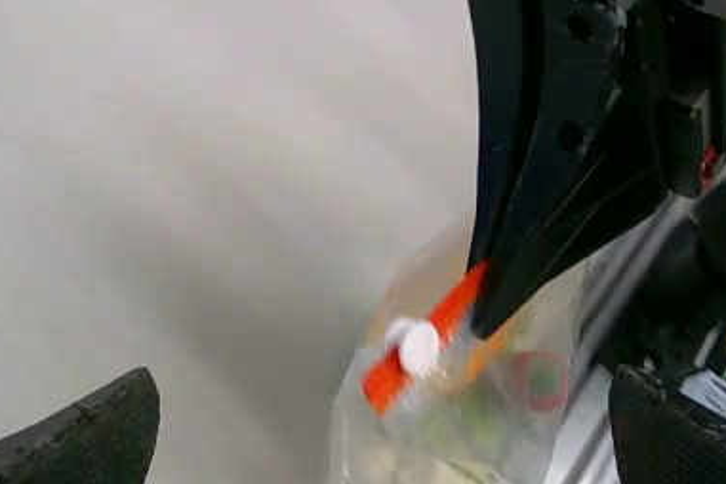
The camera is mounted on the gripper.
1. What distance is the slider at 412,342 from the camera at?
about 0.213 meters
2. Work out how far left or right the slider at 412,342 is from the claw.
right: 0.008 meters
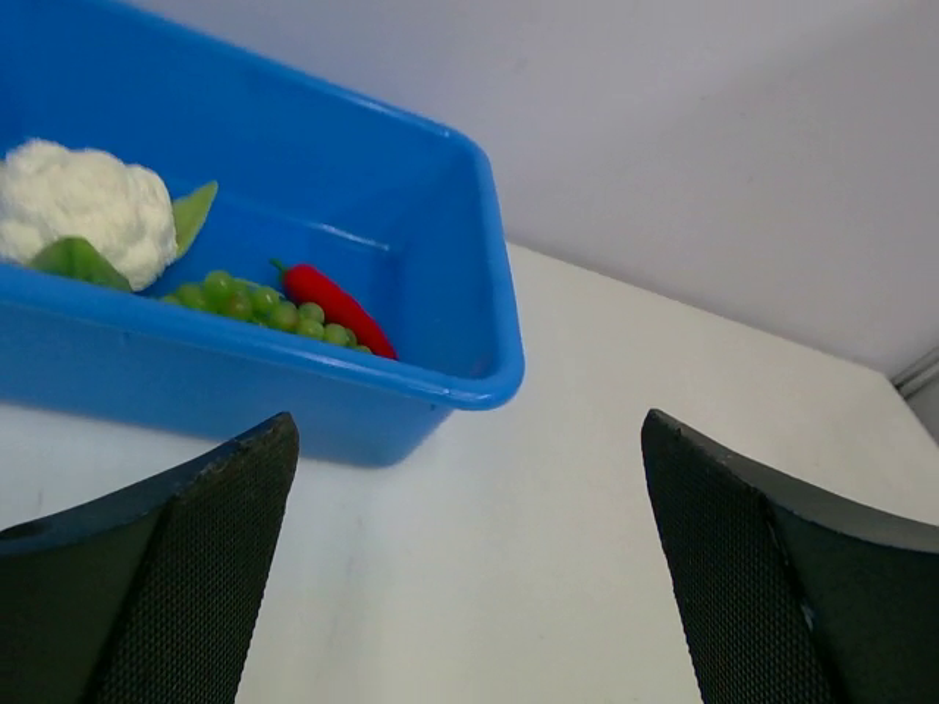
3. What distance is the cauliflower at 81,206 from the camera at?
about 0.335 meters
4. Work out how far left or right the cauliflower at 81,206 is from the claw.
left: 0.226 meters
